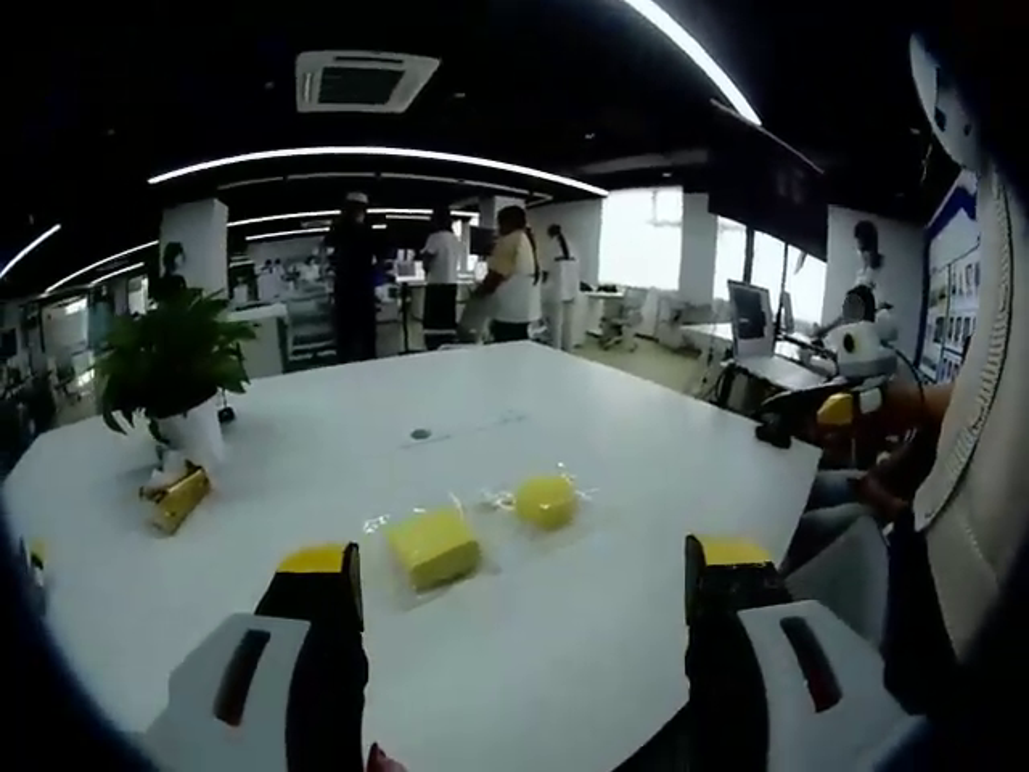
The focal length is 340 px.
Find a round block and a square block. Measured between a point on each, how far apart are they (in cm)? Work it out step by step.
Round block: pixel (549, 499), depth ~ 41.4 cm
Square block: pixel (431, 547), depth ~ 31.7 cm
Difference in the image plane ~ 13.0 cm
Depth difference = 41.4 - 31.7 = 9.7 cm
Distance = sqrt(difference in the image plane**2 + depth difference**2) = sqrt(13.0**2 + 9.7**2) = 16.2 cm
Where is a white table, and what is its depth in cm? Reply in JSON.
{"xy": [531, 613], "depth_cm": 28.5}
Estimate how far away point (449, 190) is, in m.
5.94
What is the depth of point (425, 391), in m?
0.84
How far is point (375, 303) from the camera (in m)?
2.72
